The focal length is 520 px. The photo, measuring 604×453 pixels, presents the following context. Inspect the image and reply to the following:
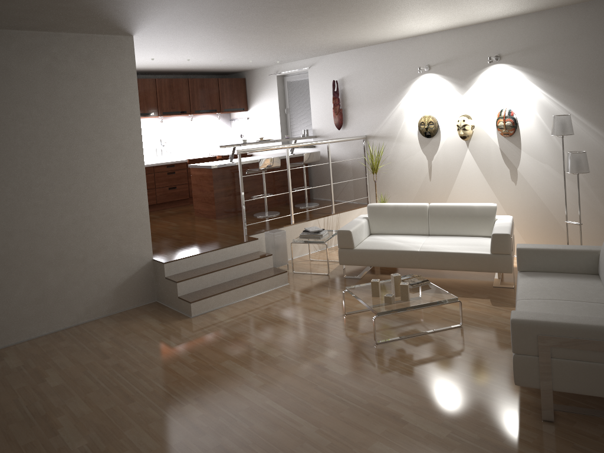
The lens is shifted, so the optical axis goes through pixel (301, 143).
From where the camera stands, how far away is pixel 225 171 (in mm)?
7595

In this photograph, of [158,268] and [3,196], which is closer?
[3,196]

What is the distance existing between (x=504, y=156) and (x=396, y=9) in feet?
7.82

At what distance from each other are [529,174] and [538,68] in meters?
1.21

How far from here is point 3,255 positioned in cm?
456

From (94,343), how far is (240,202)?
348cm

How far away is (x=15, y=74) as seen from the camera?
15.2 feet

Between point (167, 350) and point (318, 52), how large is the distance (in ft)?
16.1

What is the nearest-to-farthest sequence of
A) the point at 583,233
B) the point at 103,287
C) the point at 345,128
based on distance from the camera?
the point at 103,287 → the point at 583,233 → the point at 345,128

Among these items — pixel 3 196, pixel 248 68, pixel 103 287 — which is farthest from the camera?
pixel 248 68

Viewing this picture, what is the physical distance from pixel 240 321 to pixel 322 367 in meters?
1.22

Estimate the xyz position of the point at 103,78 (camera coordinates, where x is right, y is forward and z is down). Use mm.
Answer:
(-1983, 5160, -650)

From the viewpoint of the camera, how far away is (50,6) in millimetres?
3883

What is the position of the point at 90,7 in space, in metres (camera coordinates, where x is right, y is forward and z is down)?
(-1.64, 4.01, -1.06)

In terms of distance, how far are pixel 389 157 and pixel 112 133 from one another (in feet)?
12.7

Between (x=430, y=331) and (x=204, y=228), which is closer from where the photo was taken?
(x=430, y=331)

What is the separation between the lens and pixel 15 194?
4.63m

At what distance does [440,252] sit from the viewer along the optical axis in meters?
5.21

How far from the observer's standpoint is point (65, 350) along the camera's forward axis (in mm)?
4395

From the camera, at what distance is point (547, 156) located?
18.9ft

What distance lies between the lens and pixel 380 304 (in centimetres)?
425

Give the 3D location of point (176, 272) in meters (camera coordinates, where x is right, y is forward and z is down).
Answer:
(-1.31, 5.39, 1.34)

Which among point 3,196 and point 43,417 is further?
point 3,196
